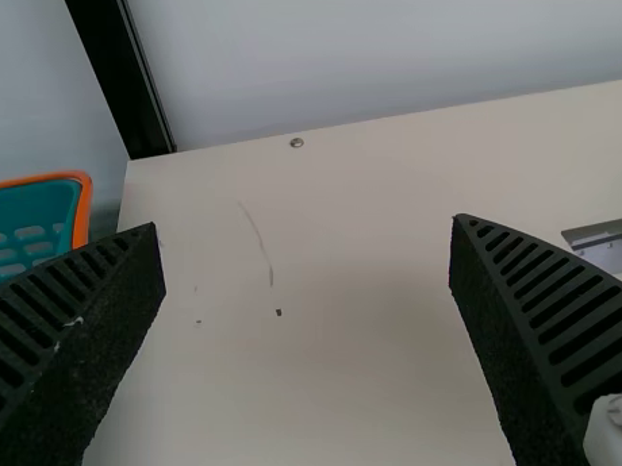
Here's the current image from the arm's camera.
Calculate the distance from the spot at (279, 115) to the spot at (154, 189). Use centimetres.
About 15cm.
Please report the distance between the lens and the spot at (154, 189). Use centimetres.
About 47cm.
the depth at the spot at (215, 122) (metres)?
About 0.54m.
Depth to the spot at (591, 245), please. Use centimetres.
About 39cm.
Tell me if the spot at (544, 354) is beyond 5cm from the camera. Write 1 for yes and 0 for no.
1
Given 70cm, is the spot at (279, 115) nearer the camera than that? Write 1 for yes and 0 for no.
1
